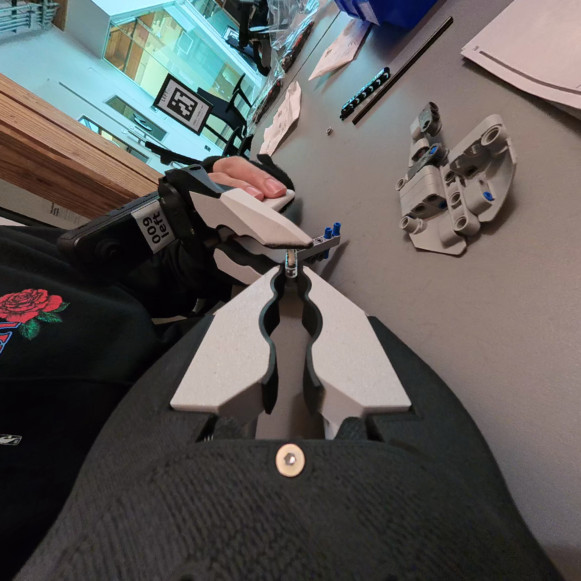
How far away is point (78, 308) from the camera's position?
29.7 centimetres

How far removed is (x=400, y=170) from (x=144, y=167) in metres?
0.849

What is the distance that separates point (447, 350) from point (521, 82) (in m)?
0.145

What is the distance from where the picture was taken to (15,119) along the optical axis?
56.3cm

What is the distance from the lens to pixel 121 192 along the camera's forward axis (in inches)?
26.66

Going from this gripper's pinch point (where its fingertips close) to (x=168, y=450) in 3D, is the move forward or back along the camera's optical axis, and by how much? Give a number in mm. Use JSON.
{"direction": "back", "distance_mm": 98}

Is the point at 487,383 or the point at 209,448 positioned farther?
the point at 487,383

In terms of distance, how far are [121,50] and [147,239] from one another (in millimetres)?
5886

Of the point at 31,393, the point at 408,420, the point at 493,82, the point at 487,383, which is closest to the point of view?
the point at 408,420

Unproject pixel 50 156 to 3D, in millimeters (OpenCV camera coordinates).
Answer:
(-584, -325, 593)

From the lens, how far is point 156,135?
3.958 m

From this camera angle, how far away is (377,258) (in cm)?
15.6

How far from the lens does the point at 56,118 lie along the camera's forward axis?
63.5 centimetres

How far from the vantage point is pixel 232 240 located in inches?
7.84

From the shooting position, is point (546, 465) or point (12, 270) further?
point (12, 270)

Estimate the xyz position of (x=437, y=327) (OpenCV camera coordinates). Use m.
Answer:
(0.068, 0.017, 0.114)

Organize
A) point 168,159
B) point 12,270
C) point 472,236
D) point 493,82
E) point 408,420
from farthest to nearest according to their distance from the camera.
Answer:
point 168,159 → point 12,270 → point 493,82 → point 472,236 → point 408,420

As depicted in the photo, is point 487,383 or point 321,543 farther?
point 487,383

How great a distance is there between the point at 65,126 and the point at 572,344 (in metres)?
0.993

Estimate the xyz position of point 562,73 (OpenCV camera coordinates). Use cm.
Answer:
(12.5, -10.0, 11.2)

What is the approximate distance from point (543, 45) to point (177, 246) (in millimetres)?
398

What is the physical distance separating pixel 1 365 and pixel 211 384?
0.319 meters

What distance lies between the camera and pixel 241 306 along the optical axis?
0.324 ft

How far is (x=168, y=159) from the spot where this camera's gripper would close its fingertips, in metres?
1.371

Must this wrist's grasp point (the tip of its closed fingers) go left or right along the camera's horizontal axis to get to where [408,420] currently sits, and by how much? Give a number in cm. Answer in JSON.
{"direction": "right", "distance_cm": 2.9}

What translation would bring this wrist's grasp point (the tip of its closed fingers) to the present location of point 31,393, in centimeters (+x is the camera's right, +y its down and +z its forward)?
(-25.9, 11.7, 9.1)

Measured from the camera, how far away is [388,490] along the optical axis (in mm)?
45
